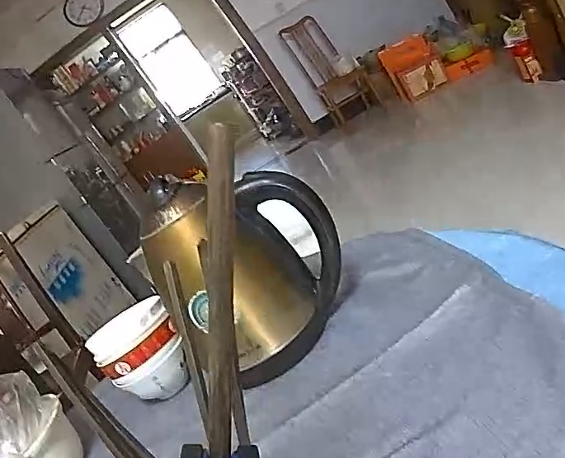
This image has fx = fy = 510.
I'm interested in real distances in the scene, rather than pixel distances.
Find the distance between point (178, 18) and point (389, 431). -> 4.69 metres
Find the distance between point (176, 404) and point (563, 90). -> 2.81 metres
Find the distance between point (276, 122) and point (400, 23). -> 1.55 metres
